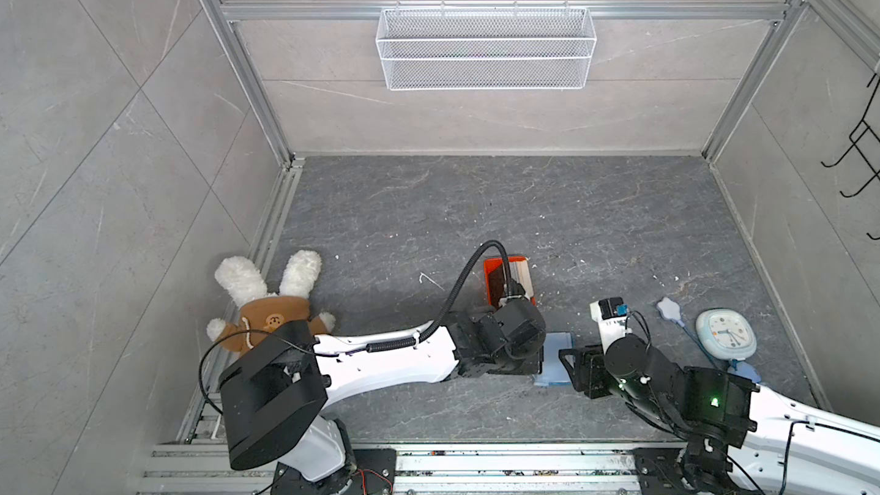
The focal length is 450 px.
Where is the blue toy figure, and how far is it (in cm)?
(669, 309), 93.1 cm
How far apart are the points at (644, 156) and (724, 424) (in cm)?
81.8
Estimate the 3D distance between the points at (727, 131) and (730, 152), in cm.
6.8
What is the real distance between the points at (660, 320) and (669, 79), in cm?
57.0
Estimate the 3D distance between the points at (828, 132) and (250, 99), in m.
1.265
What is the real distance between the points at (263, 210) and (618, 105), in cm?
97.0
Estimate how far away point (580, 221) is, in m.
1.096
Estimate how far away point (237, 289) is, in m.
0.874
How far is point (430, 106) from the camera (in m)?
1.150
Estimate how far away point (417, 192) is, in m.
1.151
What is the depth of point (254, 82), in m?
1.057
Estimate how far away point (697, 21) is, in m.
0.978
